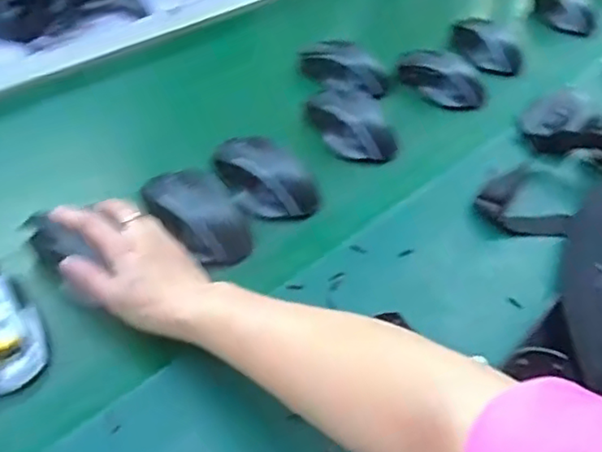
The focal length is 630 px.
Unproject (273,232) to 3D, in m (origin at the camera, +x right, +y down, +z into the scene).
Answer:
(-0.025, 0.006, 0.572)

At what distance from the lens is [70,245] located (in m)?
0.476

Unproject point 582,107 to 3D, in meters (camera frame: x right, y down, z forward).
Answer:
(0.303, -0.127, 0.679)

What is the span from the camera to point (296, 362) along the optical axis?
1.212ft

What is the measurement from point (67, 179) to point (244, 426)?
55.6 centimetres

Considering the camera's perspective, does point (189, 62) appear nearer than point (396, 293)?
No

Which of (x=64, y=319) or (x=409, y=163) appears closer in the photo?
(x=64, y=319)

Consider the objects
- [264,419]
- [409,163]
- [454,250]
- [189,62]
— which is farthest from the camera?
[189,62]

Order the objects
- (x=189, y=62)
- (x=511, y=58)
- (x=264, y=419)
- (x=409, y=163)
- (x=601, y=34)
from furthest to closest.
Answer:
(x=189, y=62) > (x=601, y=34) > (x=511, y=58) > (x=409, y=163) > (x=264, y=419)

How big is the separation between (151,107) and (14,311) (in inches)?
23.10

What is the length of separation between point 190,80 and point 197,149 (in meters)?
0.114

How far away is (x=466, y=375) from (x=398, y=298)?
0.222m

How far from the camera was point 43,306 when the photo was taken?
0.499 m

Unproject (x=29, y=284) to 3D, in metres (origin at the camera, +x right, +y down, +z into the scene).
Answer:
(-0.214, 0.047, 0.499)

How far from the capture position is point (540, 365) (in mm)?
424

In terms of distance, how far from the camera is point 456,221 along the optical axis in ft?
1.944

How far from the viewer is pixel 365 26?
1.114 metres

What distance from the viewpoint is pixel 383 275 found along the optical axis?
0.540 m

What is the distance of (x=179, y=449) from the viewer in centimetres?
41.9

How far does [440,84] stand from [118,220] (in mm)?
435

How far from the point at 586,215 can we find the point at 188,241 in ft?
1.197

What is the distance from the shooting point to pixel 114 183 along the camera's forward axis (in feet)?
3.040

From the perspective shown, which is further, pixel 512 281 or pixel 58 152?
pixel 58 152
